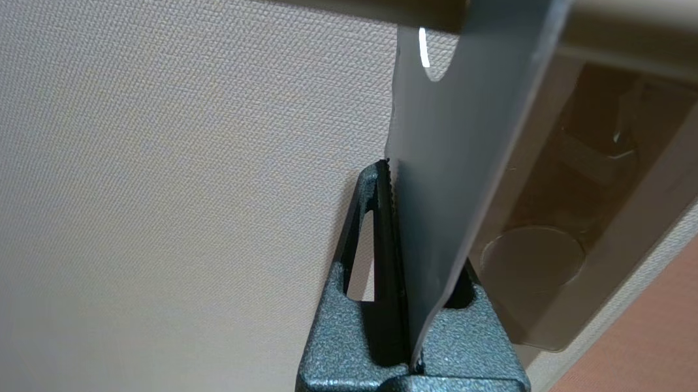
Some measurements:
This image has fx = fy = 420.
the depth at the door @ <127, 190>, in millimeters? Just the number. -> 194
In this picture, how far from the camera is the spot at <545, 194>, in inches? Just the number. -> 5.4
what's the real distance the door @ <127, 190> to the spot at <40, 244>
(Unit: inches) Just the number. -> 3.2
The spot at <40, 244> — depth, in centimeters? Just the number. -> 23.1
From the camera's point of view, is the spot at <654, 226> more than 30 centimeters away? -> no
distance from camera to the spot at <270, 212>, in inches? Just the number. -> 7.4
